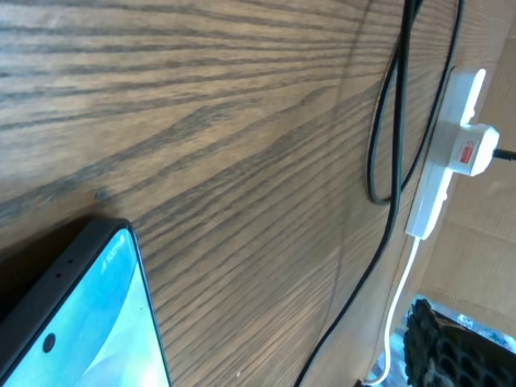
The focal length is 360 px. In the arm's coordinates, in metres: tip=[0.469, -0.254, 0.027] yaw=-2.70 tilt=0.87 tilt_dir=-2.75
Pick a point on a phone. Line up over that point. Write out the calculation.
Phone: at (74, 343)
Where the gripper would land: (150, 263)
Offset right in the image ≈ -0.034 m
Offset up in the image ≈ 0.007 m (as if seen from straight overhead; perspective puts the point's pixel below the landing spot)
Image right, in the arm's axes = (cos(yaw), sin(yaw)) = (cos(-2.70), sin(-2.70)) = (-0.904, -0.427)
Image up, in the arm's axes = (-sin(yaw), cos(yaw)) = (0.427, -0.904)
Move = offset right * image right + offset up * image up = -0.034 * (-0.904, -0.427) + 0.007 * (0.427, -0.904) = (0.034, 0.008) m
Target = tip + move = (0.469, -0.254) + (0.034, 0.008) = (0.503, -0.246) m
Distance to move = sqrt(0.034^2 + 0.008^2) = 0.035 m
Already lined up (within 0.02 m)? 0.035 >= 0.02, so no
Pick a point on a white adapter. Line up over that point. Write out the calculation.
White adapter: at (464, 141)
Where the gripper would land: (150, 263)
Offset right in the image ≈ 0.375 m
Offset up in the image ≈ -0.047 m (as if seen from straight overhead; perspective puts the point's pixel above the landing spot)
Image right, in the arm's axes = (cos(yaw), sin(yaw)) = (cos(-2.70), sin(-2.70)) = (-0.904, -0.427)
Image up, in the arm's axes = (-sin(yaw), cos(yaw)) = (0.427, -0.904)
Move = offset right * image right + offset up * image up = 0.375 * (-0.904, -0.427) + (-0.047) * (0.427, -0.904) = (-0.359, -0.118) m
Target = tip + move = (0.469, -0.254) + (-0.359, -0.118) = (0.110, -0.372) m
Distance to move = sqrt((-0.359)^2 + (-0.118)^2) = 0.378 m
Already lined up (within 0.02 m)? 0.378 >= 0.02, so no
